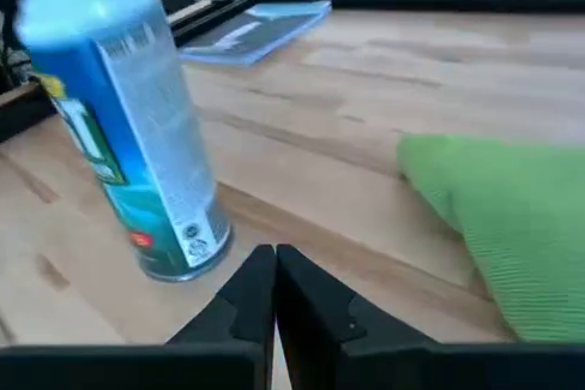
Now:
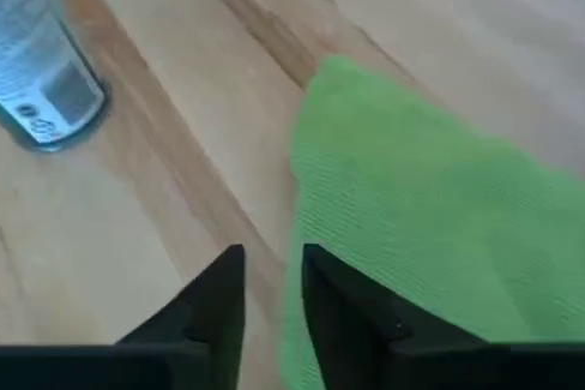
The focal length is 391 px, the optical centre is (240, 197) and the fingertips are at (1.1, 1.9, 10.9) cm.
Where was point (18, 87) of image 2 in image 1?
[192, 208]
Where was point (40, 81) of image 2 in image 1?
[205, 203]
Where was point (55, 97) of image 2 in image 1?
[211, 220]
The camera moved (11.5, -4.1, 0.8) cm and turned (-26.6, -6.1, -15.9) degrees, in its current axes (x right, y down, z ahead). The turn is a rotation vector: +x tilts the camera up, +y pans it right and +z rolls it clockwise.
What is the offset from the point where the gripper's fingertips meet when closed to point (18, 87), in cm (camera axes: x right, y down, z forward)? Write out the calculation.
Same point in image 1: (192, 208)
Lens distortion: small
With the camera's turn undone = (192, 208) rotated by (26.6, 6.1, 15.9) degrees = (257, 8)
Shift in x = 257 - 18 = 239 px
Pixels from centre = 257 - 240 = 17 px
Depth = (focal length * move right - pixels from centre * move ahead) / shift = (391 * 11.5 - 17 * 0.8) / 239 = (4496.5 - 13.6) / 239 = 4482.9 / 239 = 18.8 cm
Right of the camera ~ -10.8 cm
Down from the camera ~ -5.4 cm
Offset = (right, down, depth) - fingertips = (-10.8, -5.4, 18.8) - (1.1, 1.9, 10.9) = (-11.9, -7.3, 7.9) cm
Would closing now pinch that exact spot? no
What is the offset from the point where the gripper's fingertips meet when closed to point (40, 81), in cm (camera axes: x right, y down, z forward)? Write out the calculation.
Same point in image 1: (205, 203)
Lens distortion: small
With the camera's turn undone = (205, 203) rotated by (26.6, 6.1, 15.9) degrees = (272, 6)
Shift in x = 272 - 40 = 232 px
Pixels from centre = 272 - 240 = 32 px
Depth = (focal length * move right - pixels from centre * move ahead) / shift = (391 * 11.5 - 32 * 0.8) / 232 = (4496.5 - 25.6) / 232 = 4470.9 / 232 = 19.3 cm
Right of the camera = (x - centre x) * depth / focal length = (40 - 240) * 19.3 / 391 = -9.9 cm
Down from the camera = (y - centre y) * depth / focal length = (81 - 197) * 19.3 / 391 = -5.7 cm
Offset = (right, down, depth) - fingertips = (-9.9, -5.7, 19.3) - (1.1, 1.9, 10.9) = (-11.0, -7.6, 8.4) cm
Would closing now pinch that exact spot? no
